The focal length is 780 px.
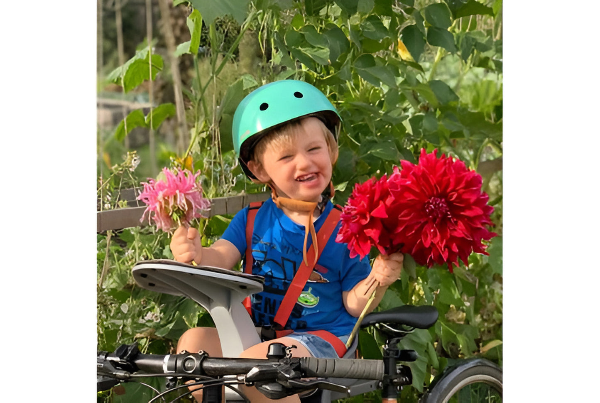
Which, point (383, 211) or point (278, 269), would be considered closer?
point (383, 211)

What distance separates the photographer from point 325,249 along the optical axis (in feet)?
6.29

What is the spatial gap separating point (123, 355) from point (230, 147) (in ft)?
2.34

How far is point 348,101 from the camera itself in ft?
7.00

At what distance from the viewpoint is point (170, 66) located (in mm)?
2070

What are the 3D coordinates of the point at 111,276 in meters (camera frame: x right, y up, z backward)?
(-0.50, -0.20, -2.04)

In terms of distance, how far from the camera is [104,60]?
201 cm

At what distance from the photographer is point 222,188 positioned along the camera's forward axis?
2129 millimetres

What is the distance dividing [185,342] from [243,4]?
2.75ft

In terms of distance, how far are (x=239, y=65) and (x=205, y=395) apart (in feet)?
3.03

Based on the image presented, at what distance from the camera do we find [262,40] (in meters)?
2.09

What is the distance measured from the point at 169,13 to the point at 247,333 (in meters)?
0.87

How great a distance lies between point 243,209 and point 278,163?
0.20 m

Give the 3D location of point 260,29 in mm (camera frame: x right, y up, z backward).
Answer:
(-104, 460, -2076)

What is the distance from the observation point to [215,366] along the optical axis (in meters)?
1.53

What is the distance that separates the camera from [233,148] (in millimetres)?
2127

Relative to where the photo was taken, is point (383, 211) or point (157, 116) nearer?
point (383, 211)

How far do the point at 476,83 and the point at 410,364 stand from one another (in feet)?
2.51

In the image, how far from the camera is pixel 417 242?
163cm

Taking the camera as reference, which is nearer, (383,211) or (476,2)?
(383,211)

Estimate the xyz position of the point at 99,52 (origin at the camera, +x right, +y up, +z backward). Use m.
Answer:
(-0.52, 0.38, -2.00)
